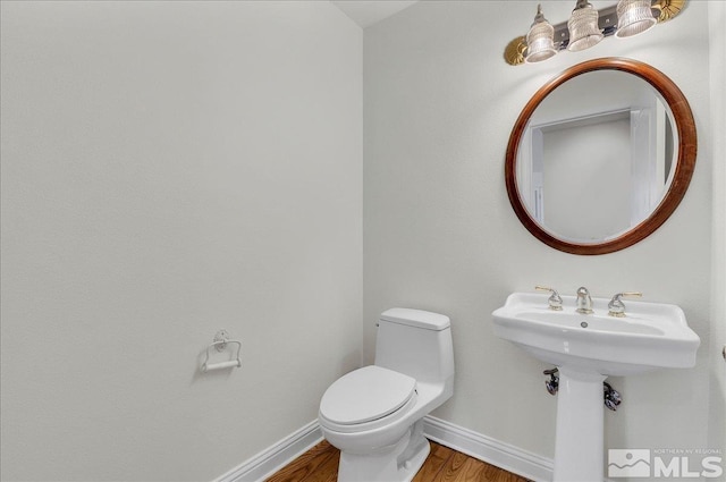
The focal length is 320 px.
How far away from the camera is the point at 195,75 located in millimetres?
1279

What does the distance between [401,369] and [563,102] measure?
1.50 metres

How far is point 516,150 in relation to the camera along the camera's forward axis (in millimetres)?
1522

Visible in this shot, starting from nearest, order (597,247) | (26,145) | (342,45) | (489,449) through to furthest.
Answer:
(26,145), (597,247), (489,449), (342,45)

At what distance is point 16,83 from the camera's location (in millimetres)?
898

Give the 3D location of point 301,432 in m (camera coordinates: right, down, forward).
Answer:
(-0.32, 1.01, 1.69)

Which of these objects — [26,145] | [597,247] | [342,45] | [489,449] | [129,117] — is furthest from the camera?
[342,45]

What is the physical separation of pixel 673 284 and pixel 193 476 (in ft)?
6.54

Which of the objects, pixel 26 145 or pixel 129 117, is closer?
pixel 26 145

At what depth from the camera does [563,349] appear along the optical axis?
1100 mm

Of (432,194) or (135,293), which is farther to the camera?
(432,194)

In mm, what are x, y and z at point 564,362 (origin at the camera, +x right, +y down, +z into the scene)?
(722, 435, 1157)

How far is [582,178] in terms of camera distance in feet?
4.66

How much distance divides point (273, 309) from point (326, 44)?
1.49 meters

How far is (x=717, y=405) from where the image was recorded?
3.75 feet

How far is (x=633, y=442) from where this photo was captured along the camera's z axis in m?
1.30

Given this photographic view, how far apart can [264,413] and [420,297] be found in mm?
991

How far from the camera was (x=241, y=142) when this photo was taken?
1433 mm

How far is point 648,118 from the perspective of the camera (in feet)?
4.20

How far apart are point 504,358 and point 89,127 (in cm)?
190

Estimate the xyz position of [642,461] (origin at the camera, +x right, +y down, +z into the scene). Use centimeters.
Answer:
(111, 87, 128)

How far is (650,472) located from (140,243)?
6.94 ft

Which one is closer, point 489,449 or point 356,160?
point 489,449
